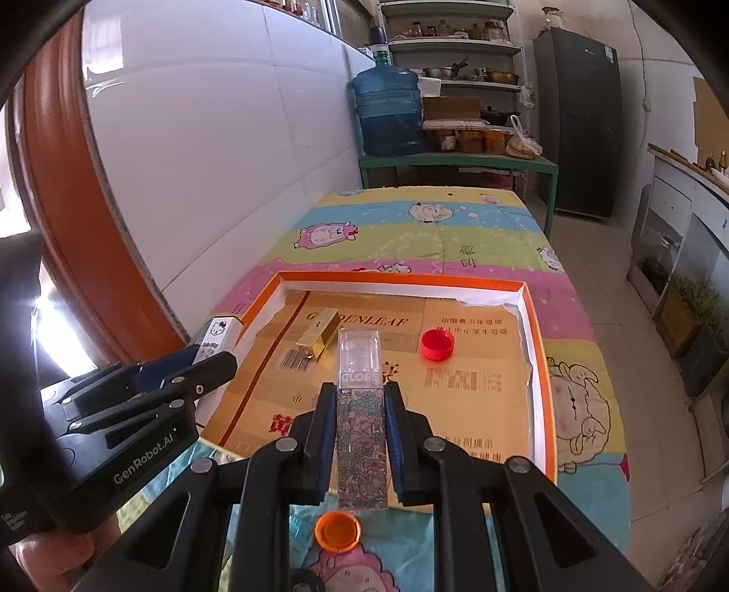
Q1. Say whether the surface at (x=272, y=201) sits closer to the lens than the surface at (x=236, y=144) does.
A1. No.

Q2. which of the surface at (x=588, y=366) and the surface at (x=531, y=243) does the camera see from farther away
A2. The surface at (x=531, y=243).

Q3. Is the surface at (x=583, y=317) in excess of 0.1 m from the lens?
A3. Yes.

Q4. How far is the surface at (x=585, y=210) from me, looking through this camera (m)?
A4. 1.496 m.

